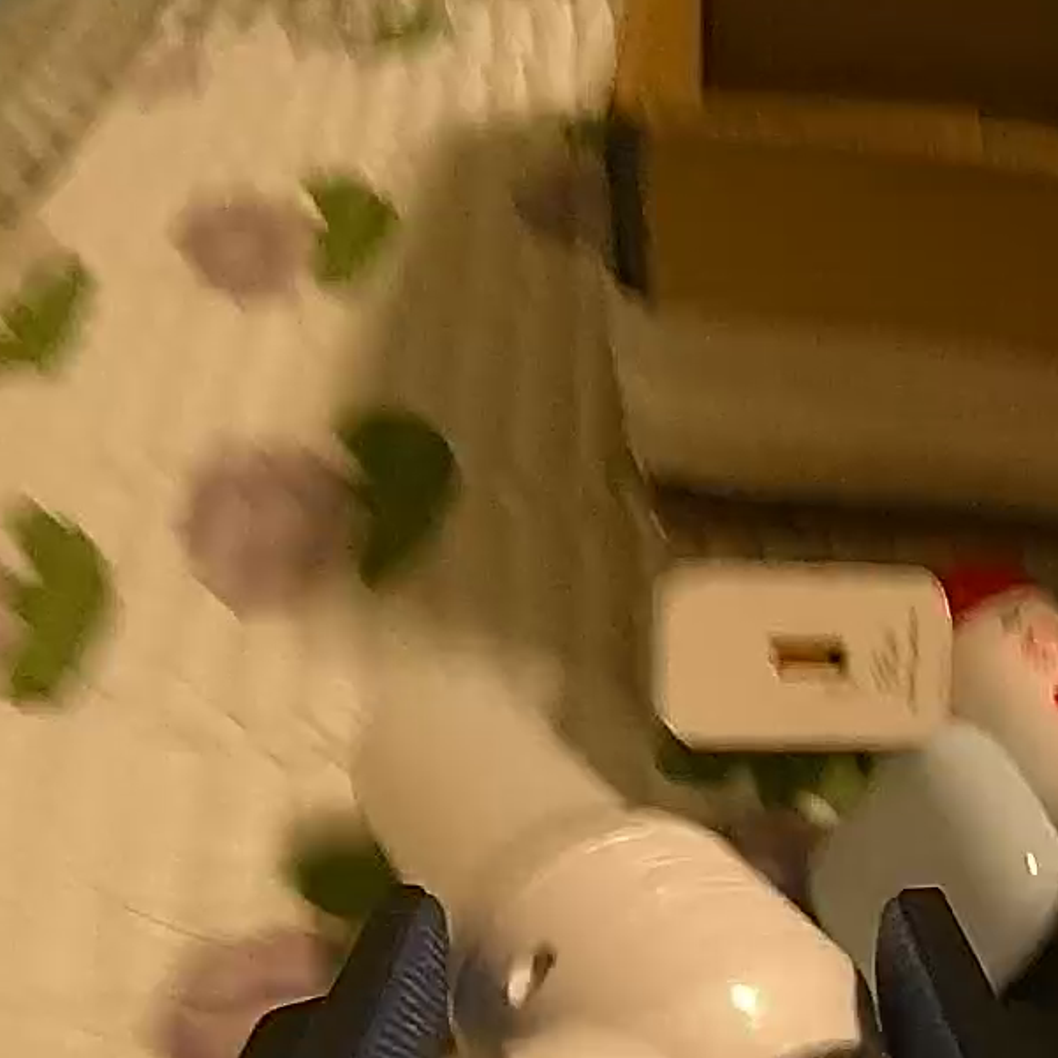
The object referred to as the white charger at pixel (763, 652) is roughly 2 inches long.
Between the cardboard box at pixel (1035, 168) and the red cap at pixel (977, 581), the greater distance from the camera belongs to the red cap.
The depth at the white charger at pixel (763, 652) is 7 inches.
